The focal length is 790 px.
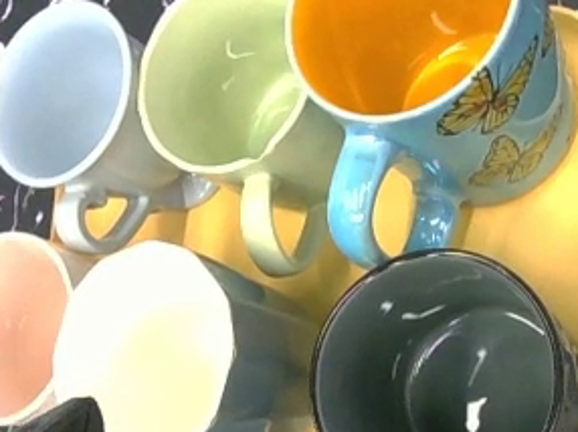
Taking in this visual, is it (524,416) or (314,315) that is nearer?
(524,416)

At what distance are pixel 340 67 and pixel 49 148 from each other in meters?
0.155

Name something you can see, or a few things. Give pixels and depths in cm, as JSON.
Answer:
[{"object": "dark grey mug", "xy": [447, 384], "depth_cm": 33.5}, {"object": "cream mug", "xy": [144, 356], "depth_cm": 29.3}, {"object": "pale blue mug", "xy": [59, 93], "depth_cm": 39.7}]

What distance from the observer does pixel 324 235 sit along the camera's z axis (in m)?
0.360

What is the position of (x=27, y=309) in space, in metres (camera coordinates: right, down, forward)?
(-0.121, 0.044, 0.371)

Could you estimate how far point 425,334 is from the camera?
33.4 cm

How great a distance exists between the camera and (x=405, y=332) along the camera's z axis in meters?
0.319

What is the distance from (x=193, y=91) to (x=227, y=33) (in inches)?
1.19

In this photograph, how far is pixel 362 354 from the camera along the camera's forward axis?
0.987ft

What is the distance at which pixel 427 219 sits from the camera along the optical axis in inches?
13.24

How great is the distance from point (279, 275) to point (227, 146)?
91 millimetres

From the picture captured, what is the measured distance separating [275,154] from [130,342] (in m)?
0.092

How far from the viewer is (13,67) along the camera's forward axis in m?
0.392

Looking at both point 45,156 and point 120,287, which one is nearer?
point 120,287

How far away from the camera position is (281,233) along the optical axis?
1.327 ft

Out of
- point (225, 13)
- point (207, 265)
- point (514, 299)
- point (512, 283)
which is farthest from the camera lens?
point (225, 13)

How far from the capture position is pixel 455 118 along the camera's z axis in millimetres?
263

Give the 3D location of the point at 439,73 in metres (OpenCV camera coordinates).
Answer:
(0.064, -0.060, 0.343)
